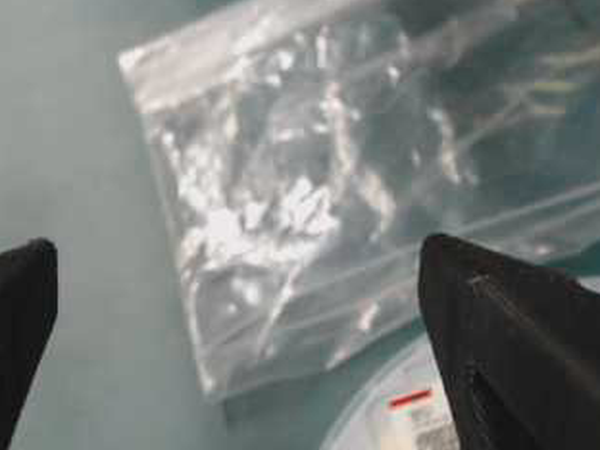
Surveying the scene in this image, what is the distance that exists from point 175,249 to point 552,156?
14.7 centimetres

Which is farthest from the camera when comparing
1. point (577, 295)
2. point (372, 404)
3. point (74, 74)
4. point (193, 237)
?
point (74, 74)

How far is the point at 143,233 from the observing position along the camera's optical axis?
0.50m

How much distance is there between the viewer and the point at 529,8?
50.8cm

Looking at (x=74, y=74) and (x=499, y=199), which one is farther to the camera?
(x=74, y=74)

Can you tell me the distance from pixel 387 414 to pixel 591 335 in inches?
11.55

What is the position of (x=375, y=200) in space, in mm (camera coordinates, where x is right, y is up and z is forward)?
(28, 9, 471)

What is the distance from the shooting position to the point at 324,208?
476 mm

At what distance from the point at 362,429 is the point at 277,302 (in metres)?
0.07

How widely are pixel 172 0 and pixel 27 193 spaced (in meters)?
0.12

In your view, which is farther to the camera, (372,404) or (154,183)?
(154,183)

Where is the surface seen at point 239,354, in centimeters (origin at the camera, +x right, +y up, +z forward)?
(-2.2, -4.6, 44.5)

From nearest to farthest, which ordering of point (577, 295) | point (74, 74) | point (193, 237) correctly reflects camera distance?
point (577, 295) → point (193, 237) → point (74, 74)

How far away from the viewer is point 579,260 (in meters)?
0.43

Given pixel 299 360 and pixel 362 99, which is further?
pixel 362 99

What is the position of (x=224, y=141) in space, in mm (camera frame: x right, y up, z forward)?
(-32, 35, 521)

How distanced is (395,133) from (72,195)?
14.3cm

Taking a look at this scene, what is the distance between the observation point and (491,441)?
13.2 centimetres

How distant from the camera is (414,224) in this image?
0.46 meters

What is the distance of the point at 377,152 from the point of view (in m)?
0.49

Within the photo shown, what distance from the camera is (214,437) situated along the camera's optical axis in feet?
1.40

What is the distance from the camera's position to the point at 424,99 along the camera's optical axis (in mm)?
497

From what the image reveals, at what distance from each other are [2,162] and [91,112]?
46 mm
